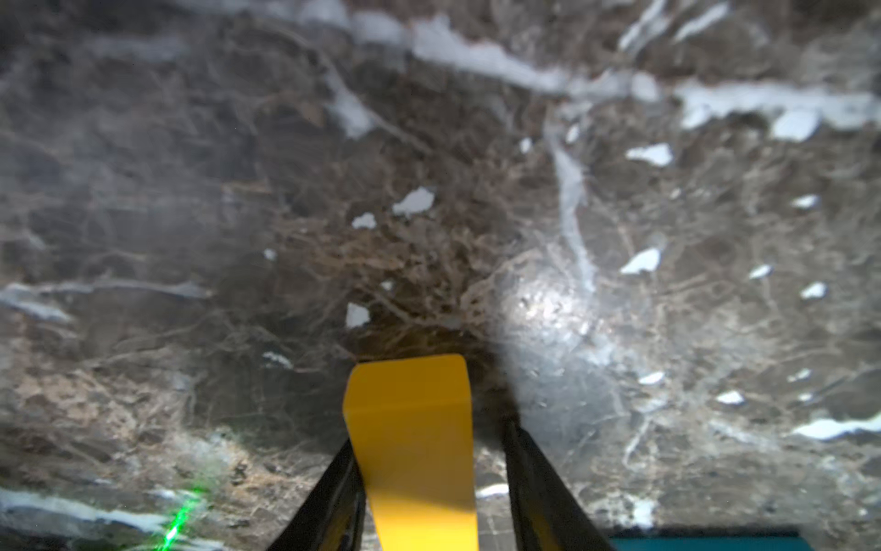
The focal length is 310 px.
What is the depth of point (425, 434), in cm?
7.4
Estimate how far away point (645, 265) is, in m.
0.071
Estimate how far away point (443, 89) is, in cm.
5.6
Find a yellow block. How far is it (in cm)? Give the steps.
Position in the image: (408, 398)
Edges: (356, 458), (472, 452)
Size in the image = sqrt((472 - 356)^2 + (458 - 452)^2) = 116 px
Physical size: about 2.9 cm
Depth = focal length * physical size / size in the image = 310 * 2.9 / 116 = 7.8 cm
